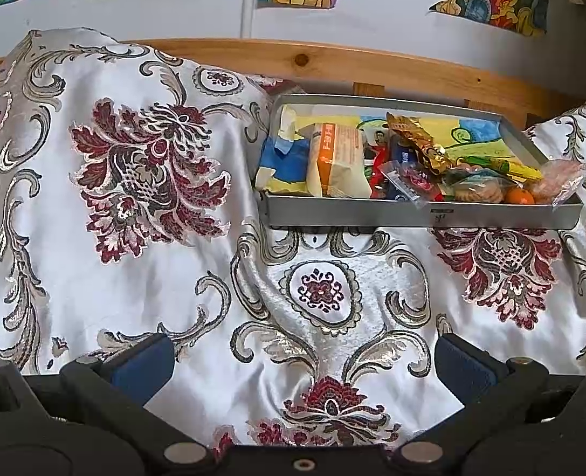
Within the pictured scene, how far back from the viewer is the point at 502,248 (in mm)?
360

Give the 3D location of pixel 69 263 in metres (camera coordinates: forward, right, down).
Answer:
(0.270, -0.168, 0.019)

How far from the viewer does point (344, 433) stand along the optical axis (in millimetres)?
228

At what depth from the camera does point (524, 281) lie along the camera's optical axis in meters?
0.342

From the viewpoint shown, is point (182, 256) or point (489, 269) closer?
point (182, 256)

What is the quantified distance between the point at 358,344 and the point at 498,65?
1.947 ft

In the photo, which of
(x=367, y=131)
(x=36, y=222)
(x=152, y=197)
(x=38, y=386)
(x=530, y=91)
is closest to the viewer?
(x=38, y=386)

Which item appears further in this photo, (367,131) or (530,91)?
(530,91)

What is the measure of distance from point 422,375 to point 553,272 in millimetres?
198

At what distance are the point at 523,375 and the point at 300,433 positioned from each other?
177 mm

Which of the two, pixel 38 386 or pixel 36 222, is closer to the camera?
pixel 38 386

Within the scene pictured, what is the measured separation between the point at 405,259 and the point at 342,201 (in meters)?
0.077

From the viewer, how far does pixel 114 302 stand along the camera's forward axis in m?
0.271

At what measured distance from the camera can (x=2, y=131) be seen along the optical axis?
292mm

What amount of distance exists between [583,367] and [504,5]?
0.615 metres

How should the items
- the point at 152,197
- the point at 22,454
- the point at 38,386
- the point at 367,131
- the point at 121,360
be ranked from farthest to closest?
1. the point at 367,131
2. the point at 152,197
3. the point at 121,360
4. the point at 38,386
5. the point at 22,454

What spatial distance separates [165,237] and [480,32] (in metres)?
0.622

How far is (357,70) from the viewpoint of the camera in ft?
1.848

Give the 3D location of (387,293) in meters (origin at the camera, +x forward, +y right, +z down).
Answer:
(0.316, 0.076, 0.045)

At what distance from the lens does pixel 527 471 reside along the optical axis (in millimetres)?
48

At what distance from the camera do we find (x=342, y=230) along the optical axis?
40.1cm

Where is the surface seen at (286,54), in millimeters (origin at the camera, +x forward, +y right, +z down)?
(554, -11, -272)

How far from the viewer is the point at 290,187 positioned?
38.2 cm
